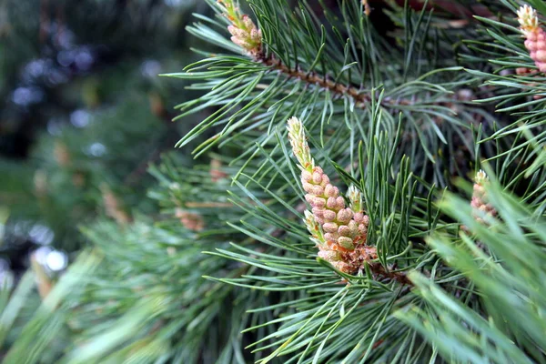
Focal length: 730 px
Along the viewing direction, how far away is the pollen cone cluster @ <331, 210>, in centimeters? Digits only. 25.1
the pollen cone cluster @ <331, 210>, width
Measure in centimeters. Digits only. 2.1
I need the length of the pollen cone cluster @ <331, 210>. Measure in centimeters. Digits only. 5.7
